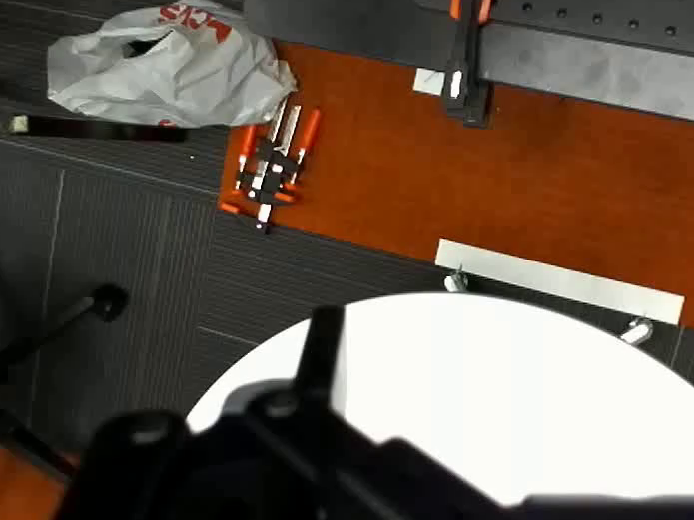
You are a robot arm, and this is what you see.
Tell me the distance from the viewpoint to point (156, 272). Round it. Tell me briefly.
Along the camera's viewing axis, point (156, 272) is 1.5 m out.
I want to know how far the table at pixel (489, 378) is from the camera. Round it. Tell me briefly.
The range from the camera to the table at pixel (489, 378) is 0.6 m.
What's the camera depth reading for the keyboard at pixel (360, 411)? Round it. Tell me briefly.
This photo doesn't show any keyboard.
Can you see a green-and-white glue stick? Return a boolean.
False
